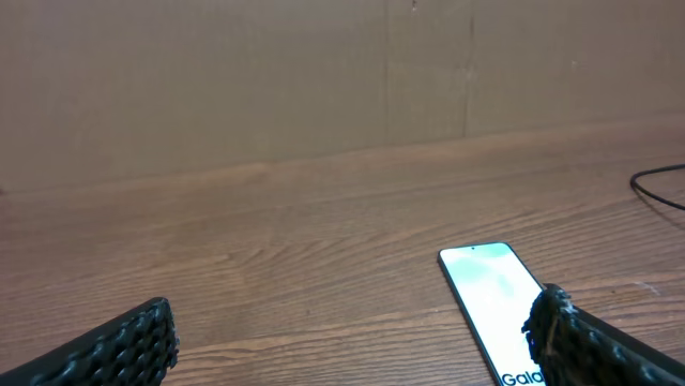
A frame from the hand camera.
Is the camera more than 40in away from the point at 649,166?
Nope
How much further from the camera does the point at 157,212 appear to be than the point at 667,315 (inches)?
8.1
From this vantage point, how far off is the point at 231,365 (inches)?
10.8
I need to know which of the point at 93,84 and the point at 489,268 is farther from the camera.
point at 93,84
